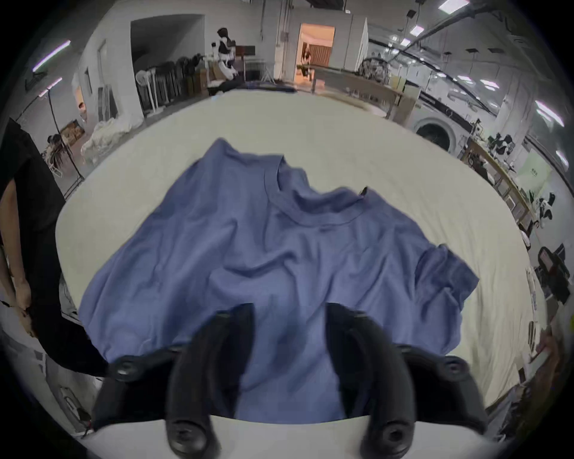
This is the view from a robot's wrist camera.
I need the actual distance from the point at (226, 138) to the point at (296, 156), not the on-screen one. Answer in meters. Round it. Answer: Looks like 0.16 m.
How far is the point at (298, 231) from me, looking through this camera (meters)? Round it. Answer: I'd say 0.20 m.
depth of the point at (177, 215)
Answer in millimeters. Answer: It's roughly 188 mm from the lens.
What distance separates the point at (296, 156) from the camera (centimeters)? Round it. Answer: Depth: 29 cm.
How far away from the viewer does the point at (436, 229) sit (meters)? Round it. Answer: I'd estimate 0.24 m.
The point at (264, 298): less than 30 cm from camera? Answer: yes
